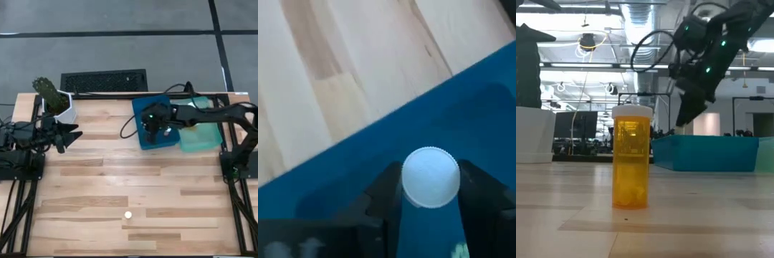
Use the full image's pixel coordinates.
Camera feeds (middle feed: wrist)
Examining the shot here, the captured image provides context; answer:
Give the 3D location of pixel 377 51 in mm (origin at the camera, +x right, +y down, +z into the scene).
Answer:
(-9, -78, 236)

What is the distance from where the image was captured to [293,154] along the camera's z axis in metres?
0.202

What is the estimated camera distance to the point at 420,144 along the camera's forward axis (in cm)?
21.6

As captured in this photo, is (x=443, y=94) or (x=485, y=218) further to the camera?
(x=443, y=94)

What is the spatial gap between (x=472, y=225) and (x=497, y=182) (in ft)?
0.055

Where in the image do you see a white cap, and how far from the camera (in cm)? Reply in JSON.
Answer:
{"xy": [430, 178], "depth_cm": 9.9}

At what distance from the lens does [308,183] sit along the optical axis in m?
0.184

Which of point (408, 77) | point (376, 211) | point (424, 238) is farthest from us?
point (408, 77)

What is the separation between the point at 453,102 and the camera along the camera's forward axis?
8.89 inches

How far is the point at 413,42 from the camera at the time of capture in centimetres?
24.3

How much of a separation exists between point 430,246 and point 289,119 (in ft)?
0.539

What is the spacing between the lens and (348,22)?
24.1 centimetres

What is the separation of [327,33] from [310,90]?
0.064 meters

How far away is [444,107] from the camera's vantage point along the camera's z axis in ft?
0.734

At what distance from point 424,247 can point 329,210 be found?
0.284 ft

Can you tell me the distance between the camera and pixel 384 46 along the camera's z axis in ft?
0.782

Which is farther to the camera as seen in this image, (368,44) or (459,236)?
(368,44)

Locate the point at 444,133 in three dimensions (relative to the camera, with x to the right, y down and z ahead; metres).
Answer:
(0.056, 0.004, 0.222)
